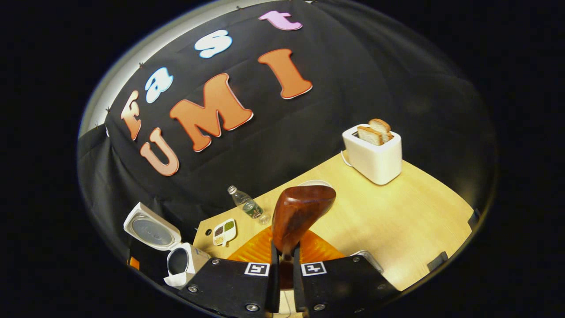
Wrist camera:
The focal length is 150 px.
Depth-wise, of pixel (268, 159) and pixel (270, 267), the nearer is pixel (270, 267).
From the lens, pixel (315, 263) is about 6.7 cm away.
Measured from the camera, pixel (310, 157) is 54.3 cm away.
